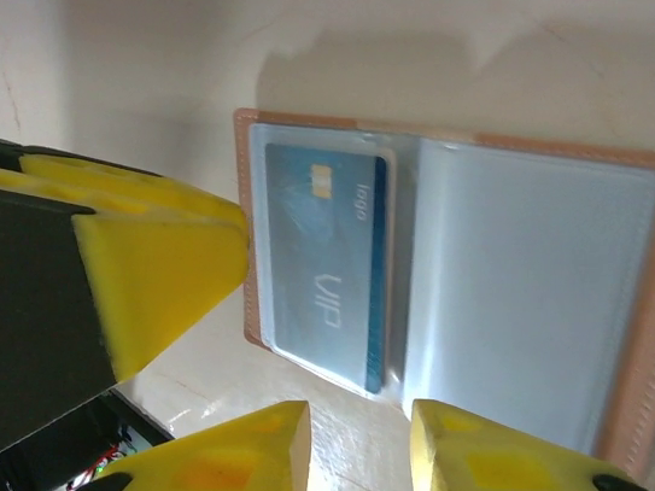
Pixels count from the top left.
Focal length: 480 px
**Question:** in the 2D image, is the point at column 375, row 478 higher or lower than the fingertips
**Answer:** Lower.

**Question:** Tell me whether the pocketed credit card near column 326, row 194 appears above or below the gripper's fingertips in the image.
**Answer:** Above.

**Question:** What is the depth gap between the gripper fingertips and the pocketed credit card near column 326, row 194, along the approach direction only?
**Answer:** 0.084 m.

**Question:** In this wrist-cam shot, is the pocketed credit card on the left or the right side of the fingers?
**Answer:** Left.

